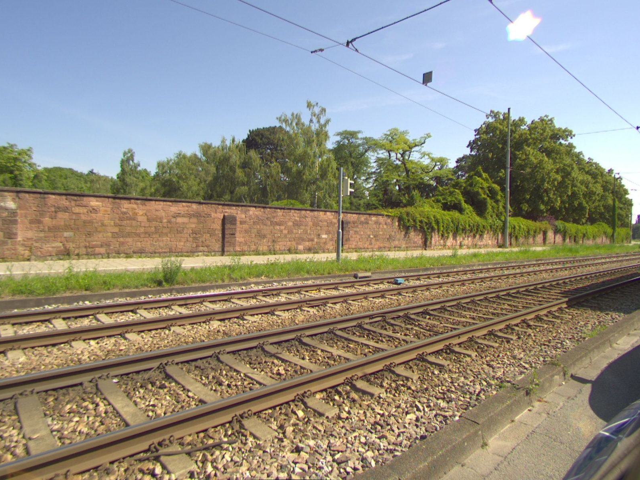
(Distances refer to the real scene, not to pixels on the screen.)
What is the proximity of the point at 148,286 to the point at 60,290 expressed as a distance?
161 cm

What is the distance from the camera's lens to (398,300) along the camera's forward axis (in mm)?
8838

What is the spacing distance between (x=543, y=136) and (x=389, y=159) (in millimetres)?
18765

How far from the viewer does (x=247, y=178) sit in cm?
4944

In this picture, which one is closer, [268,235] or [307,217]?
[268,235]

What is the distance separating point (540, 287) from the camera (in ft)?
38.4

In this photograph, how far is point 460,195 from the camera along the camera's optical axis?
1195 inches

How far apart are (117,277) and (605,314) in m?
9.73

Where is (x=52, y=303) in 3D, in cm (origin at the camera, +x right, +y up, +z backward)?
(-469, -107, -668)

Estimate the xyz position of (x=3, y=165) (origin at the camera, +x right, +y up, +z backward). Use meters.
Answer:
(-48.79, 11.04, -57.98)

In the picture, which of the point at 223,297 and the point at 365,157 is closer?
the point at 223,297

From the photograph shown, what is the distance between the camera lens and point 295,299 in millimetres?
8601

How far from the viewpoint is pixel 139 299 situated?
761 cm

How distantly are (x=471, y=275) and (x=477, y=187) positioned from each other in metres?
19.6

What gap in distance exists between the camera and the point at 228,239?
15703 mm

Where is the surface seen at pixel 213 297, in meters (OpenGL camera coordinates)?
(-2.18, -1.13, -7.99)

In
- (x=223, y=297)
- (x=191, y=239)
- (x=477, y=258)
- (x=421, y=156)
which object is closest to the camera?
(x=223, y=297)

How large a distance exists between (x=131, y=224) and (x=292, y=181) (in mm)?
26838

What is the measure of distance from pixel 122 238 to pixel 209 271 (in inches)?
210

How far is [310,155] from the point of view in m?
37.9

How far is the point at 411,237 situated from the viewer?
2480 cm

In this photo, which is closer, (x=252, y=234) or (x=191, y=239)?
(x=191, y=239)

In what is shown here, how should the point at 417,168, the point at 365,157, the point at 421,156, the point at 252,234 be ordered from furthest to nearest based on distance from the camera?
the point at 365,157
the point at 417,168
the point at 421,156
the point at 252,234
